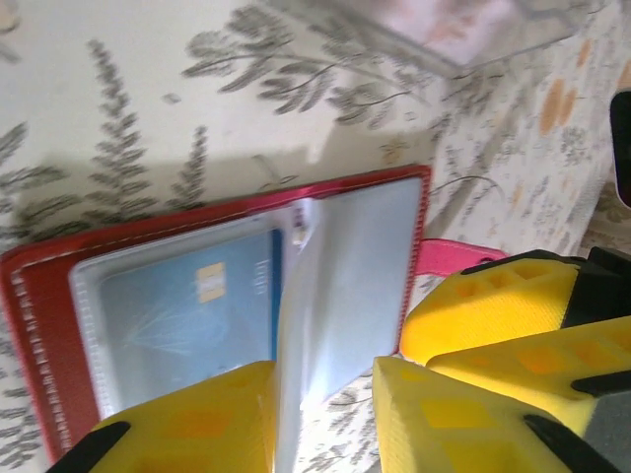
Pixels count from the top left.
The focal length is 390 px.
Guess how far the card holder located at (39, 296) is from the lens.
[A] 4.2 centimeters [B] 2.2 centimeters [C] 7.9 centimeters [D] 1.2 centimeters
[C]
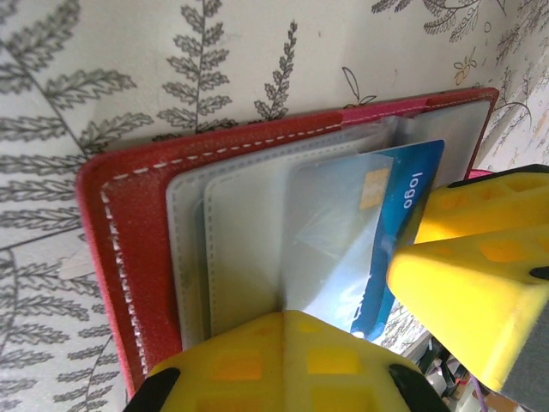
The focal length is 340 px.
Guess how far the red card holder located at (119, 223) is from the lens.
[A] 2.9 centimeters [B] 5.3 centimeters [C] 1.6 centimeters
[B]
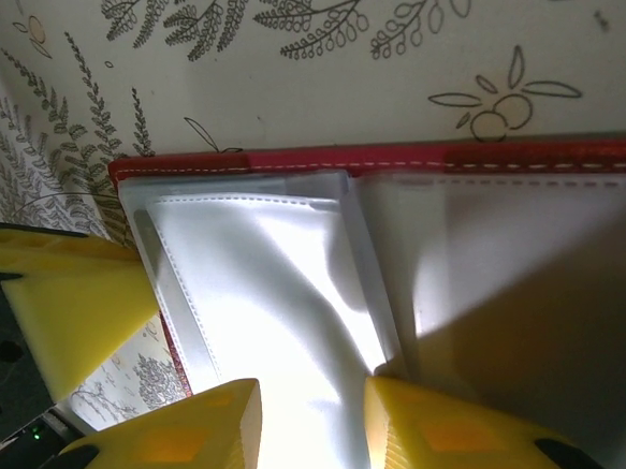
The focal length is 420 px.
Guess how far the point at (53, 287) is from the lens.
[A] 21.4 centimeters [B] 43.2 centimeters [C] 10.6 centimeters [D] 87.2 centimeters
[C]
